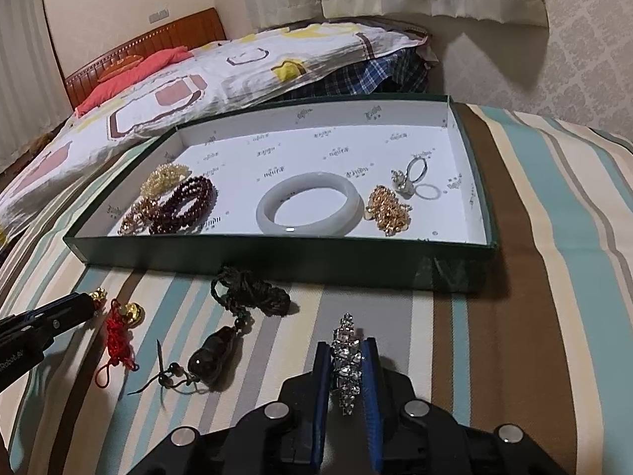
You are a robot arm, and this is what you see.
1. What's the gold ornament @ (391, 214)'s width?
0.9 inches
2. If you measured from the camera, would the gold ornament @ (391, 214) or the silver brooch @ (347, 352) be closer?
the silver brooch
